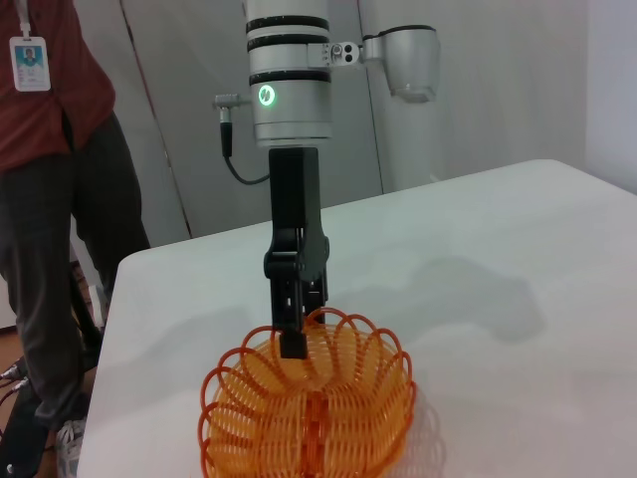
**Nearer to camera: the spot at pixel <581, 396>, or the spot at pixel <63, 48>? Reply in plain English.**
Looks like the spot at pixel <581, 396>.

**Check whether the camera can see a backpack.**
nope

